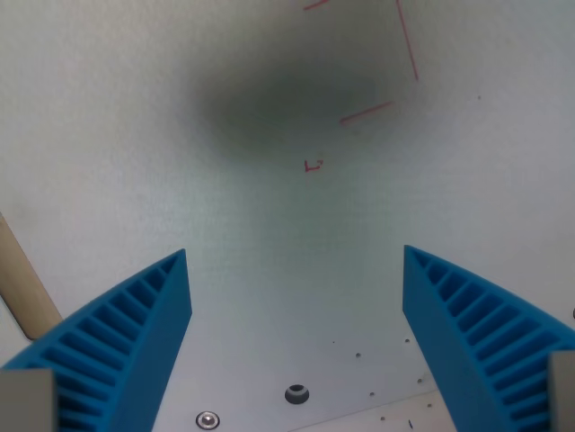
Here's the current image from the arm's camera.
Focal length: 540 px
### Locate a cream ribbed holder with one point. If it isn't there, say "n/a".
n/a

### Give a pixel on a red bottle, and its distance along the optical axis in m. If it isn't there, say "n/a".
n/a

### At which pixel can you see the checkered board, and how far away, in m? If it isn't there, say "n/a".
n/a

### Give a pixel on a pale white table, and its distance along the optical axis in m. If it isn't there, say "n/a".
108,117, 0.319 metres

